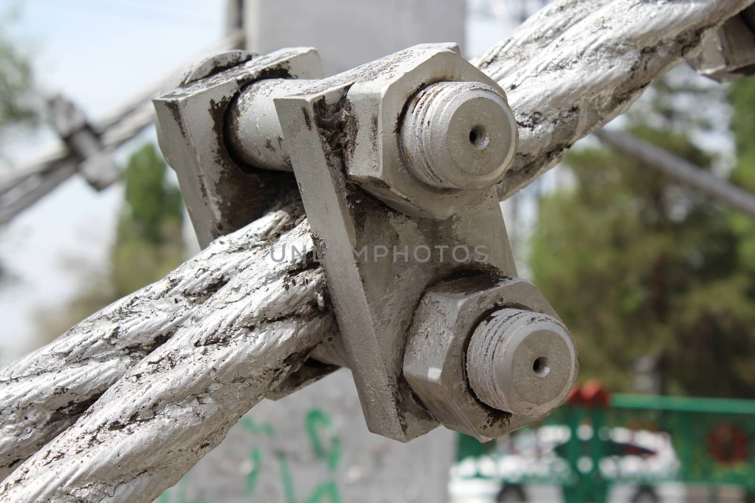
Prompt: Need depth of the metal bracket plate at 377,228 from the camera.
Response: About 458 mm

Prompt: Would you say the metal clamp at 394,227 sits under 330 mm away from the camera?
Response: No

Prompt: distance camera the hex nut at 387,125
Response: About 425 mm

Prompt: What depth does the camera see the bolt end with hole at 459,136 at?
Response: About 421 mm

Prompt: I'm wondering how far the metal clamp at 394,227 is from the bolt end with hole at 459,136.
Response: About 58 mm

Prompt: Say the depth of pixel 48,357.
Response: About 477 mm

